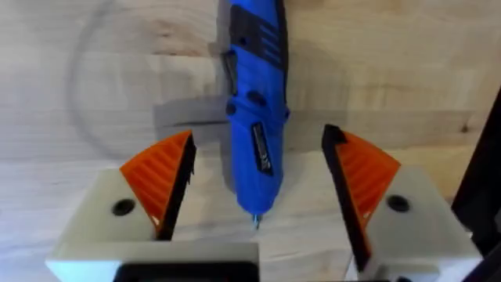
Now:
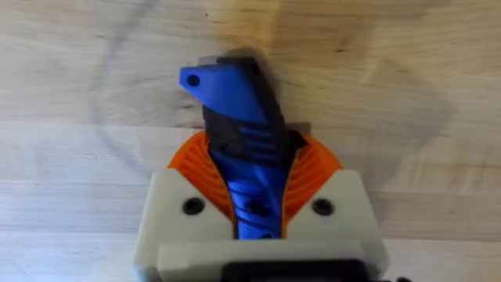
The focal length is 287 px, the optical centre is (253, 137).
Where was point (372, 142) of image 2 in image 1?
[311, 69]
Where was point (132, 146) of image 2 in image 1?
[115, 72]
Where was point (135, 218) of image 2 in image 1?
[117, 141]
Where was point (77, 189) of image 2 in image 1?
[61, 114]
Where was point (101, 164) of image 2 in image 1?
[85, 89]
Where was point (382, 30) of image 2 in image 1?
out of view
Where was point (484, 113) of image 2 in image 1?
[385, 46]
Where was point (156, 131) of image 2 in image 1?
[138, 58]
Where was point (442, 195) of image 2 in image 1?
[361, 111]
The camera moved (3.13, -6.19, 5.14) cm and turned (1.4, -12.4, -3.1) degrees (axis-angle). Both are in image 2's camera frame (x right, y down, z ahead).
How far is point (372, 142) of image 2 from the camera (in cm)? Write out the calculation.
Same point in image 1: (311, 69)
Lens distortion: small
Corrected for the turn = (311, 69) rotated by (-1.4, 12.4, 3.1) degrees = (383, 77)
Shift in y = 77 - 142 = -65 px
Pixels from centre = 77 - 137 = -60 px
Depth = (focal length * move down - pixels from centre * move ahead) / shift = (287 * (-6.19) - (-60) * 5.14) / (-65) = (-1776.53 - (-308.4)) / (-65) = -1468.13 / (-65) = 22.6 cm
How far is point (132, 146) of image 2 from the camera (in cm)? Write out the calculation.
Same point in image 1: (115, 72)
Lens distortion: small
Corrected for the turn = (115, 72) rotated by (-1.4, 12.4, 3.1) degrees = (189, 79)
Shift in y = 79 - 146 = -67 px
Pixels from centre = 79 - 137 = -58 px
Depth = (focal length * move down - pixels from centre * move ahead) / shift = (287 * (-6.19) - (-58) * 5.14) / (-67) = (-1776.53 - (-298.12)) / (-67) = -1478.41 / (-67) = 22.1 cm
